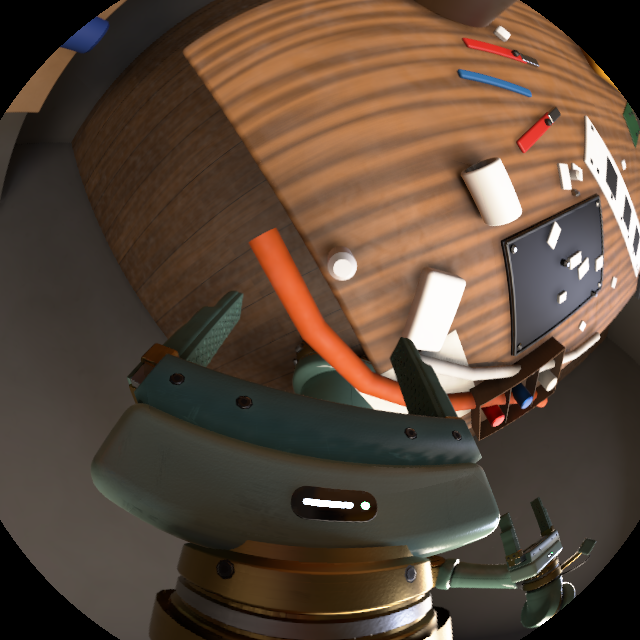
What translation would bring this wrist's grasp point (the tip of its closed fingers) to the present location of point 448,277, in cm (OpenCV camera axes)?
(18.2, -6.6, 13.2)

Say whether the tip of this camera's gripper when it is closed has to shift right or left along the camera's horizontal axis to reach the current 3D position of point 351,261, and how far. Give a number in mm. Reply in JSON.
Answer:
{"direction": "right", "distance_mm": 36}

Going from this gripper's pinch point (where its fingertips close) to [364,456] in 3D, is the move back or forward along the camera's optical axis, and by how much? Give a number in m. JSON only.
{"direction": "back", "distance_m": 0.102}

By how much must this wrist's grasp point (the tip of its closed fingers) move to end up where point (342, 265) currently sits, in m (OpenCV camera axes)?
(0.026, -0.069, 0.107)

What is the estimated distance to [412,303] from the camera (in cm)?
33.3

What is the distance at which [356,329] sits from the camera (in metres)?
0.367

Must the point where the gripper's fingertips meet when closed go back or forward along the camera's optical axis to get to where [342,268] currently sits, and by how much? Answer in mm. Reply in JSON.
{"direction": "forward", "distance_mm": 109}

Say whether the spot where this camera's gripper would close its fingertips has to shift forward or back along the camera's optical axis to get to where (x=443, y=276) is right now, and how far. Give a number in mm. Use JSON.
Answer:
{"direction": "forward", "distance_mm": 132}

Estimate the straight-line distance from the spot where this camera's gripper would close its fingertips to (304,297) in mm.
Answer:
166

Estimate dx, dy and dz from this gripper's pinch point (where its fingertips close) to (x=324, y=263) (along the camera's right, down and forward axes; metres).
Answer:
(0.006, -0.086, 0.166)

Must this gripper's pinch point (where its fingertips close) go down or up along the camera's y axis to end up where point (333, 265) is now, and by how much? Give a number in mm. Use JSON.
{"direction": "up", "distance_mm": 69}

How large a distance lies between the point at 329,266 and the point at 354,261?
0.031m

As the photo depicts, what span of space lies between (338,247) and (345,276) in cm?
5.5

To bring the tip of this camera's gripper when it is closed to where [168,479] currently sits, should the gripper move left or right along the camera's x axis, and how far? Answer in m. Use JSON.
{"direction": "left", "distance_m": 0.031}

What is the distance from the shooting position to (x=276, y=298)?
3.684 ft

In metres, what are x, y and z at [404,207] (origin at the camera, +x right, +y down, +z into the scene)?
(0.118, -0.157, 0.276)

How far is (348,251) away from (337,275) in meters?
0.040

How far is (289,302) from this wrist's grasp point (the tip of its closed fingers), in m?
0.167

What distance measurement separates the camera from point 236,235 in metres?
0.981

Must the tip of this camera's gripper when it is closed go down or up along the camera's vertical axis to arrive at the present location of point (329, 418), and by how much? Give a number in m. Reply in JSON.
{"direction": "down", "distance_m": 0.022}
